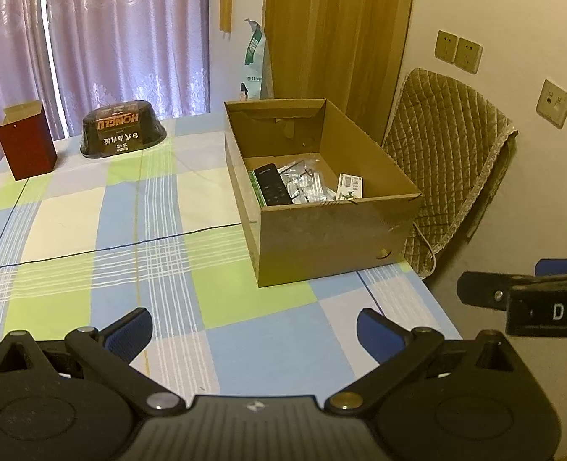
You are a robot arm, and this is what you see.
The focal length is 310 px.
which one closer to camera, the spot at (258, 93) or the spot at (165, 291)? Use a full sentence.

Between the spot at (258, 93) and the spot at (165, 291), the one closer to the camera is the spot at (165, 291).

Tell me how far into the scene the spot at (47, 76) sits, measured from the camera. I need it in m. Use a full sentence.

The distance from the camera to the spot at (47, 76) is 1.070 m.

Quick sanity check: the spot at (301, 327) more than 0.7 m out from the camera?

no

From the camera, how far is the spot at (492, 262)? I need it in m. Use a full sentence.

The camera depth at the spot at (492, 262) is 0.754 m.

